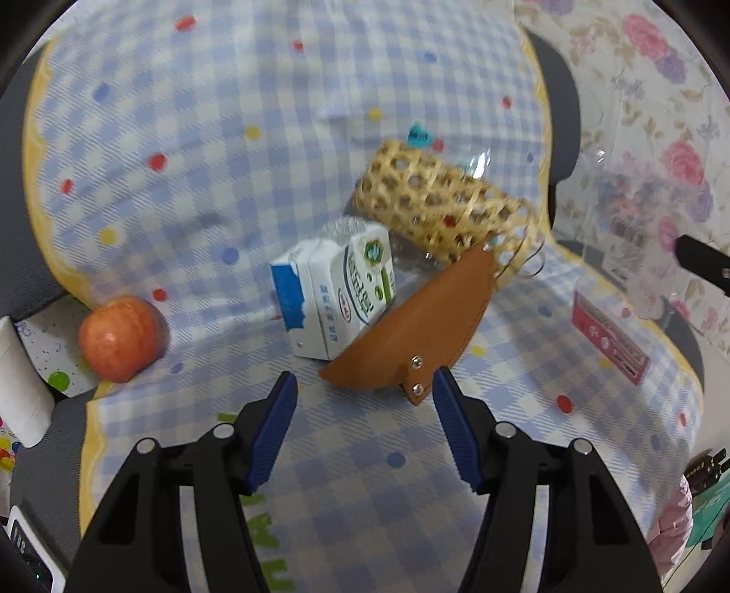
> Which one is deeper in the image, the spot at pixel (x=479, y=233) or the spot at pixel (x=507, y=502)?
the spot at pixel (x=479, y=233)
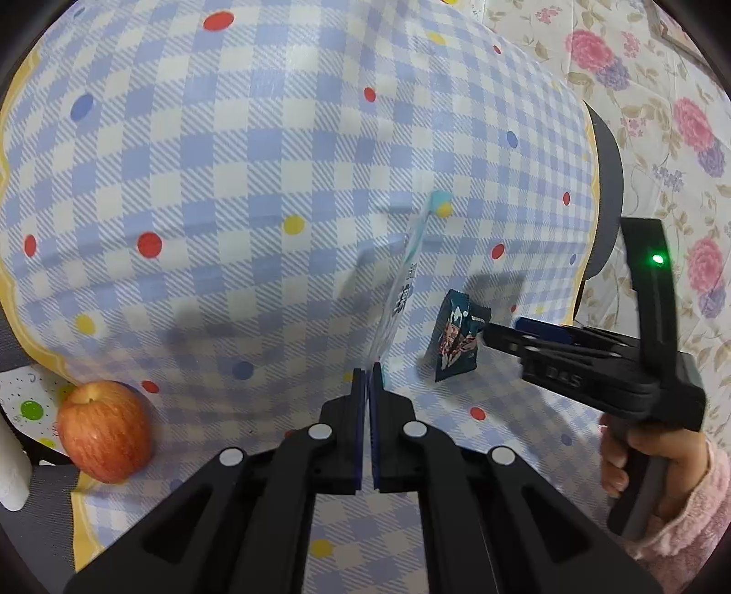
> Which one is deeper in the image, the spot at pixel (x=429, y=174) or the spot at pixel (x=411, y=325)?
the spot at pixel (x=411, y=325)
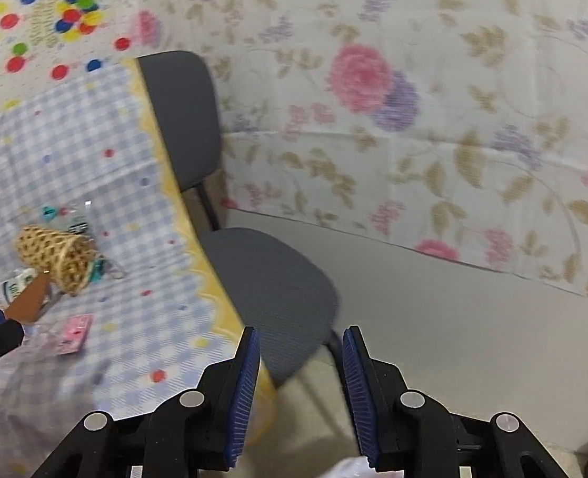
> Which one is deeper in the image, the spot at pixel (x=173, y=156) or the spot at pixel (x=160, y=329)?
the spot at pixel (x=173, y=156)
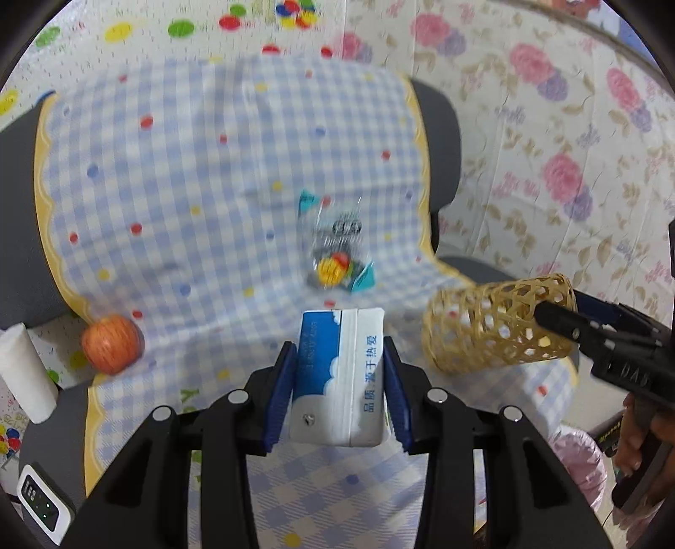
> Which one is deeper in the image, the spot at pixel (x=141, y=288) or the spot at pixel (x=402, y=85)?
the spot at pixel (x=402, y=85)
